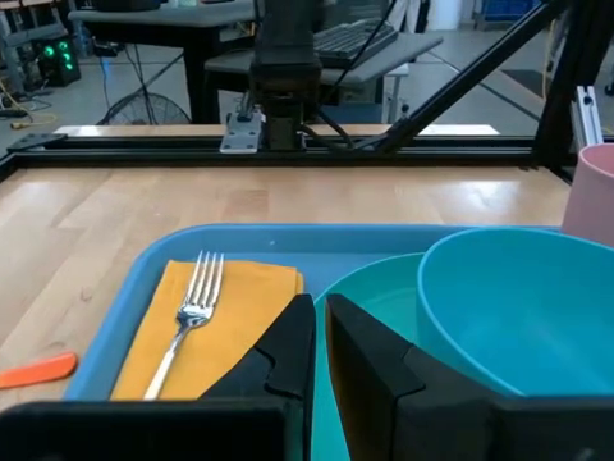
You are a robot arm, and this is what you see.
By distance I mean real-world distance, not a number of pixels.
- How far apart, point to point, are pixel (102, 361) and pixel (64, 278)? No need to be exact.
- 13 centimeters
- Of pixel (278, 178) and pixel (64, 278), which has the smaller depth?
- pixel (64, 278)
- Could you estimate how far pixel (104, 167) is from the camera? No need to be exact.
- 54 centimeters
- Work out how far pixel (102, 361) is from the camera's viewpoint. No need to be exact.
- 25 centimeters
